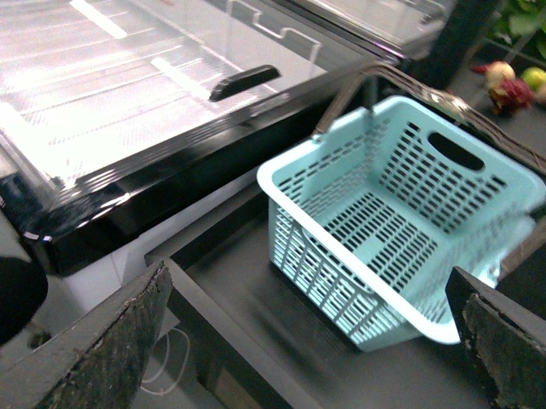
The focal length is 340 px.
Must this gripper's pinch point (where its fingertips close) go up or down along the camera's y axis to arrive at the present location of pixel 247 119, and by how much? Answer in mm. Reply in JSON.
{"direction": "up", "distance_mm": 163}

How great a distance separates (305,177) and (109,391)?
0.45 meters

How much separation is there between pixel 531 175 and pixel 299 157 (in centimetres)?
36.6

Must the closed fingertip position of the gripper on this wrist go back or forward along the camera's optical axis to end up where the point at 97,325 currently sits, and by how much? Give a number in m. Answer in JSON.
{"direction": "back", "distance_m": 0.030}

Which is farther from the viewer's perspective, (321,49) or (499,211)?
(321,49)

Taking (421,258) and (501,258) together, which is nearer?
(501,258)

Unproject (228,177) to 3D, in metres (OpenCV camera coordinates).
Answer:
(-0.070, -0.049, 0.534)

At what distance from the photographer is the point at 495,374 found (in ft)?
0.27

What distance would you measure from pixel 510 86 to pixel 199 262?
42.60 inches

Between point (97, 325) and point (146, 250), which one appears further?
point (146, 250)

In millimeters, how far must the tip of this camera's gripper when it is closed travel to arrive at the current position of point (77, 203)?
350

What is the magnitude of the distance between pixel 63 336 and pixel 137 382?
2.7cm

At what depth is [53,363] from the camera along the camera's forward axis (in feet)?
0.20

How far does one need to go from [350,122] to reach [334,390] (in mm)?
376

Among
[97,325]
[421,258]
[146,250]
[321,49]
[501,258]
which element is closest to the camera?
[97,325]

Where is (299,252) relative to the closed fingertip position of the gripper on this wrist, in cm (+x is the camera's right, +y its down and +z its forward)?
(2.4, 3.8, 33.4)

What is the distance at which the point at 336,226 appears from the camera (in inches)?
24.87

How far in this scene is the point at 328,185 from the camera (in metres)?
0.58

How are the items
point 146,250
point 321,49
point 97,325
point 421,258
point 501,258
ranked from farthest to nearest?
point 321,49
point 421,258
point 146,250
point 501,258
point 97,325

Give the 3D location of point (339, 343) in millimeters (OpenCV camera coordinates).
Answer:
(95, 194, 487)

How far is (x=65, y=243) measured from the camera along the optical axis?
1.157 ft

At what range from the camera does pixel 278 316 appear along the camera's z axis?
19.62 inches

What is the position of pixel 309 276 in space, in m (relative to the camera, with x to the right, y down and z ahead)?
(0.049, 0.091, 0.458)

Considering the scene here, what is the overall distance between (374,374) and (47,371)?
487mm

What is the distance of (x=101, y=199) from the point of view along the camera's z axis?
0.38 metres

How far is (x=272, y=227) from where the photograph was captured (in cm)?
45.4

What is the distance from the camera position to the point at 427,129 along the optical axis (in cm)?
60.0
